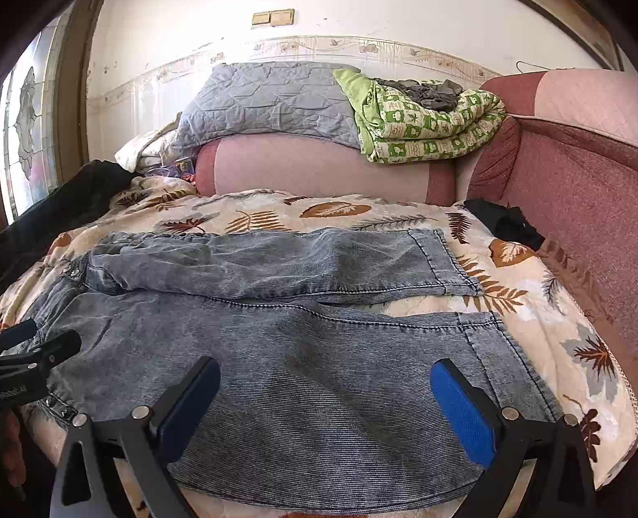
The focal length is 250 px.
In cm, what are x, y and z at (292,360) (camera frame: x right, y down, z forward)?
(-2.0, 7.6, 17.9)

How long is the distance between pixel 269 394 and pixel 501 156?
0.80 metres

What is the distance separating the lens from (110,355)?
160 millimetres

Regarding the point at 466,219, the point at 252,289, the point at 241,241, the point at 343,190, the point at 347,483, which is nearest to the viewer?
the point at 347,483

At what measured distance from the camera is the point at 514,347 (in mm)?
180

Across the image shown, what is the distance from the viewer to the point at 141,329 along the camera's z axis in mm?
197

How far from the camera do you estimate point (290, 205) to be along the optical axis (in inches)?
21.09

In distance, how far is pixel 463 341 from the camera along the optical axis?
0.651 ft

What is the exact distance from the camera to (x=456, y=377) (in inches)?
3.28

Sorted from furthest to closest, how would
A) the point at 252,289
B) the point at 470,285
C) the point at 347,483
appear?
the point at 470,285, the point at 252,289, the point at 347,483

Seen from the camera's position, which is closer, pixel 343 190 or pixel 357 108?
pixel 357 108

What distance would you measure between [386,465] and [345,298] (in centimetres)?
16.4

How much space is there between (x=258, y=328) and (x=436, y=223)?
0.41 m

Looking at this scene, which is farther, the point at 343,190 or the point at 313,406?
the point at 343,190

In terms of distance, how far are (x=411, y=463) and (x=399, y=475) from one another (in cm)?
1.1

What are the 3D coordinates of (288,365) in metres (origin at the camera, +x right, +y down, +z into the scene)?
(-0.022, 0.078, 0.174)

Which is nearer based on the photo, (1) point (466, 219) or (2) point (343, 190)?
(1) point (466, 219)

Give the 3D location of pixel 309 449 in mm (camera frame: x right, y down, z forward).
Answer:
(-6, 111, 118)

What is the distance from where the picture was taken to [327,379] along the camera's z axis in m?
0.17

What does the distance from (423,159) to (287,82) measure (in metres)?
0.45

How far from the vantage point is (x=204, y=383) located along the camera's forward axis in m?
0.08

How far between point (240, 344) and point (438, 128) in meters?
0.61

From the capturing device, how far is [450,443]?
117 millimetres
